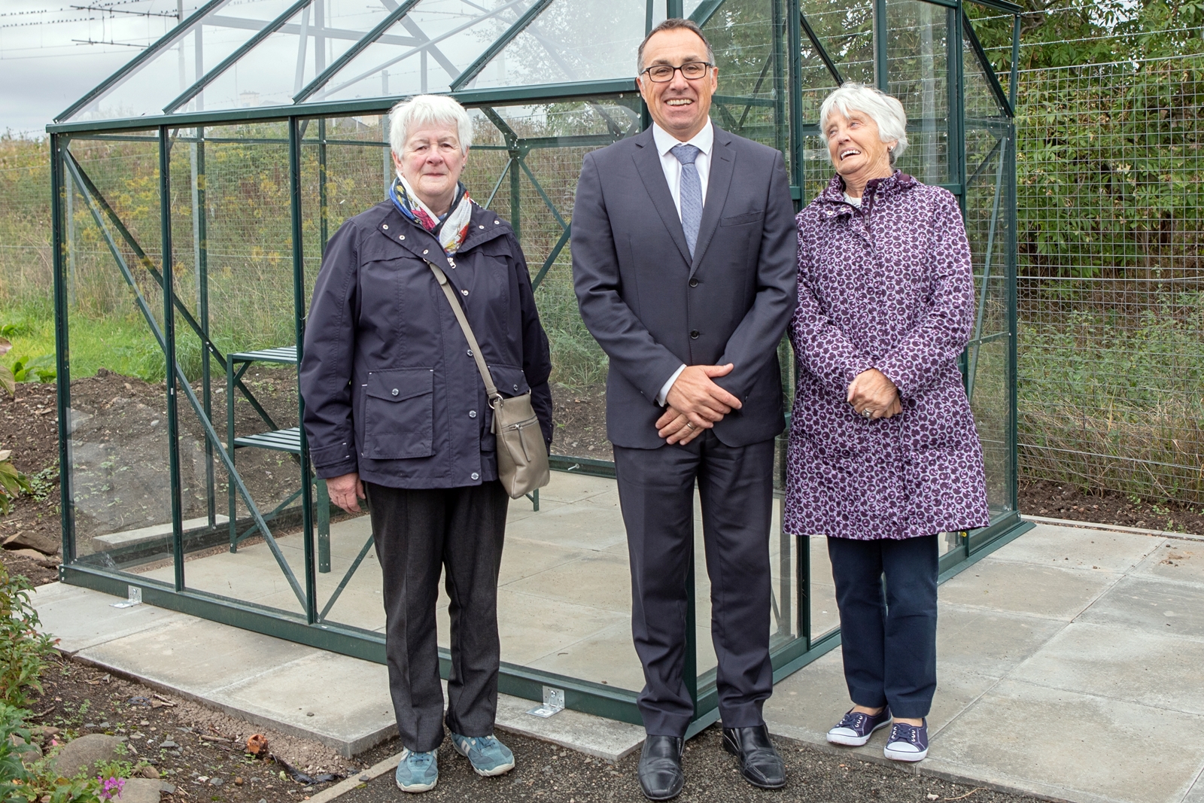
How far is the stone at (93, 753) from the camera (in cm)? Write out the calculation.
Edges: (55, 761), (124, 755)
Real span ≈ 19.0 cm
Span in pixels = √((124 - 55)² + (761 - 755)²) = 69 px
Focal length ≈ 1140 px
Distance = focal length · real span / span in pixels = 1140 · 19.0 / 69 = 313.9 cm
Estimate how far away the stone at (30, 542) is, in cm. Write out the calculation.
Edges: (4, 540), (58, 548)
Real span ≈ 26.2 cm
Span in pixels = √((58 - 4)² + (548 - 540)²) = 55 px
Distance = focal length · real span / span in pixels = 1140 · 26.2 / 55 = 543.1 cm
